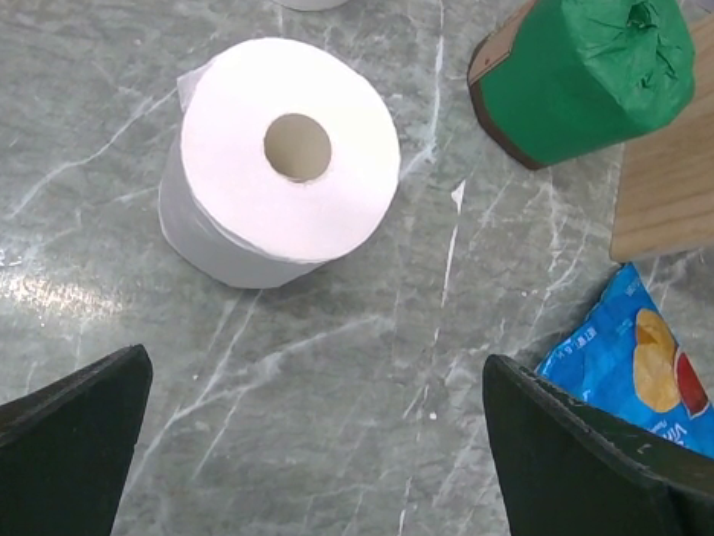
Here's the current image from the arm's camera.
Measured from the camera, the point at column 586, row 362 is 414 mm away.
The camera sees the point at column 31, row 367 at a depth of 316 mm.
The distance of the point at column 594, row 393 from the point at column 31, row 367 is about 359 mm.
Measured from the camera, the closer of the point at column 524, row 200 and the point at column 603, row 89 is the point at column 603, row 89.
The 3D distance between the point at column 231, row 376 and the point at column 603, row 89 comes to 288 mm.
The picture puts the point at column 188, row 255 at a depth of 348 mm.
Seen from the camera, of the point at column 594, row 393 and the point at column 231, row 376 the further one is the point at column 594, row 393.
